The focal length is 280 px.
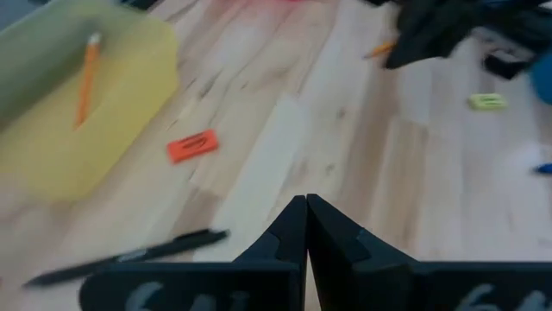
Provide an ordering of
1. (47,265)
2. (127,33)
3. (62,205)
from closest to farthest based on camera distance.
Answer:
1. (47,265)
2. (62,205)
3. (127,33)

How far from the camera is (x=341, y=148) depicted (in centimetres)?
29.9

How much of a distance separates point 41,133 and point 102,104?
103mm

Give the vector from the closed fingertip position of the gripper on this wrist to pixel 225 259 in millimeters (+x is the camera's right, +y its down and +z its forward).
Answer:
(-53, 62, 114)

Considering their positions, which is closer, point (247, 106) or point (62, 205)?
point (62, 205)

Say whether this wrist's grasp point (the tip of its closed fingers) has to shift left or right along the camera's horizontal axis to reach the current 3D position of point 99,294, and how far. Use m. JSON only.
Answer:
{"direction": "left", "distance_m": 0.033}

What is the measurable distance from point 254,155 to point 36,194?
19.1cm

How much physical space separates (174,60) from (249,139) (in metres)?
0.112

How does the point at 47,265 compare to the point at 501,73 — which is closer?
the point at 47,265

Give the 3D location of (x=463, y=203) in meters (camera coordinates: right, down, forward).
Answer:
(0.186, 0.045, 0.279)

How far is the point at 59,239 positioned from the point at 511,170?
445 mm

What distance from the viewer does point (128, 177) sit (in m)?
0.253

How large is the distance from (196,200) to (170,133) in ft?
0.267

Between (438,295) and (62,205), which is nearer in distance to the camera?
(438,295)

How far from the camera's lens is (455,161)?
307mm

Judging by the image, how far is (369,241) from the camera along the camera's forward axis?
0.067m

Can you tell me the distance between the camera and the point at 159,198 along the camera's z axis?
24.5cm

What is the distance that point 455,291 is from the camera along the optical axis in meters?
0.035

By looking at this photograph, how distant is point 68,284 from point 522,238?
0.391m

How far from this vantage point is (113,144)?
0.811 ft

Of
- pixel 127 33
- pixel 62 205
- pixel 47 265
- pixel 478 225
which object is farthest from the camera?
pixel 127 33

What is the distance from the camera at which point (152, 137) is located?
279mm

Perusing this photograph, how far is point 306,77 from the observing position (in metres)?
0.352

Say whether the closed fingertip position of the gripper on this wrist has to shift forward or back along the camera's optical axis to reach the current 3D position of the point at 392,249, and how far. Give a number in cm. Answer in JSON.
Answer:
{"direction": "back", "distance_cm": 4.6}

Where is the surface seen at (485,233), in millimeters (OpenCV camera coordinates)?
(196, 72, 263)

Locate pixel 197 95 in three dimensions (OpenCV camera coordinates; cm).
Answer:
(-9.3, -7.1, 31.6)

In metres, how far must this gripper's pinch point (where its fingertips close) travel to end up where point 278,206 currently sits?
0.147
